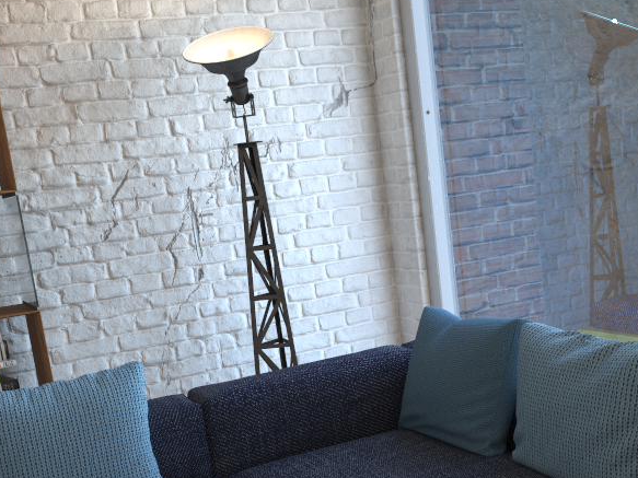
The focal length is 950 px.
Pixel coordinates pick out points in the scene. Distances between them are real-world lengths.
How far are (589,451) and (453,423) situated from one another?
0.57 m

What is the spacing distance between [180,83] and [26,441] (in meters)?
1.80

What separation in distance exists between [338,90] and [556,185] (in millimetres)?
1202

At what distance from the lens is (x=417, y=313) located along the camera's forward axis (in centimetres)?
415

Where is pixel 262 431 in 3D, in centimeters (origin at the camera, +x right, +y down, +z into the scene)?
(-18, 60, 295)

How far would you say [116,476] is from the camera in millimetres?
2595

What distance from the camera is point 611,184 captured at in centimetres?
309

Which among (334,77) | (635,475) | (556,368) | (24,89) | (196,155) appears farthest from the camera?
(334,77)

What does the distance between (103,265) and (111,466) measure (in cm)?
131

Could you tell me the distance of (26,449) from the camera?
252cm

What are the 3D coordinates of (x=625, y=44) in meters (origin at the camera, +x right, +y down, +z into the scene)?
(0.93, -0.58, 2.97)

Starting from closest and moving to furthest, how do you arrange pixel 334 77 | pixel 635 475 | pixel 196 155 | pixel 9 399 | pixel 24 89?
1. pixel 635 475
2. pixel 9 399
3. pixel 24 89
4. pixel 196 155
5. pixel 334 77

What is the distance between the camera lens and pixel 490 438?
2.65m

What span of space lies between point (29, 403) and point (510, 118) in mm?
1973

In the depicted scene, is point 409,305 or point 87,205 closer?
point 87,205

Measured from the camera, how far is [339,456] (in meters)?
2.82

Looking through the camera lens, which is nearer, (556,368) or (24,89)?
(556,368)

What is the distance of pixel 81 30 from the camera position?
12.3ft

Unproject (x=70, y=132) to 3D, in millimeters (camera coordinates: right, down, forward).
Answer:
(-932, -389, 3720)

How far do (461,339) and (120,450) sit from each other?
3.40 ft

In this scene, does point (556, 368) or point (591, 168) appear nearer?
point (556, 368)

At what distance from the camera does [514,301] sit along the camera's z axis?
3644 millimetres

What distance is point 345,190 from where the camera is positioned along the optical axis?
4.20 m
